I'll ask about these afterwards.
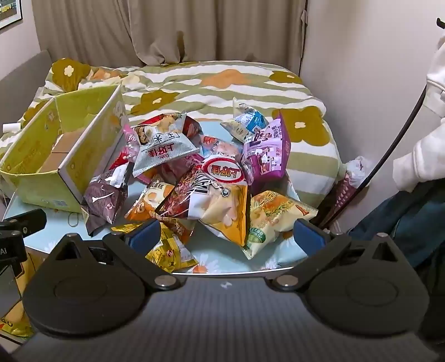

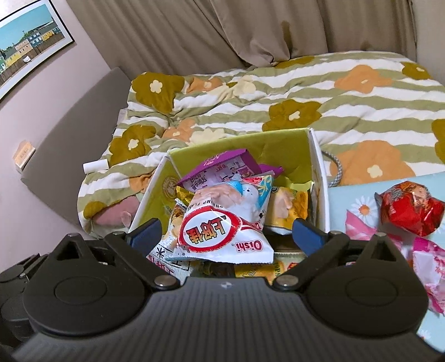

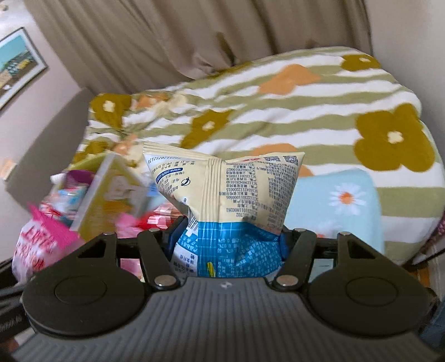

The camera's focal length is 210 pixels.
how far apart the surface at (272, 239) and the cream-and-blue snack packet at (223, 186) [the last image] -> 0.038 metres
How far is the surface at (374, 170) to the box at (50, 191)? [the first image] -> 0.829 metres
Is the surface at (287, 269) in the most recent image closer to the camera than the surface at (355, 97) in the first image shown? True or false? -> true
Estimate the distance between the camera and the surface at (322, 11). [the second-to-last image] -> 0.844 metres
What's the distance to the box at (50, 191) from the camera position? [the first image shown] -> 0.277 metres
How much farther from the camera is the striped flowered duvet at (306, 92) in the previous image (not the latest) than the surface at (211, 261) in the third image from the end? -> 0.509 metres
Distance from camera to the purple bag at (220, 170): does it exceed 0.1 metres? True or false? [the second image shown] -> true
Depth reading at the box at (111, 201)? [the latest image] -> 0.316 metres
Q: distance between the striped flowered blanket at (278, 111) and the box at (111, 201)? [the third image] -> 0.612 metres
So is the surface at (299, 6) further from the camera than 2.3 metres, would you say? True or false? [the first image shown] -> false
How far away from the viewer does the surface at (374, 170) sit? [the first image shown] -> 0.530 metres
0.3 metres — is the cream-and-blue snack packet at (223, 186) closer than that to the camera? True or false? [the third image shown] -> true
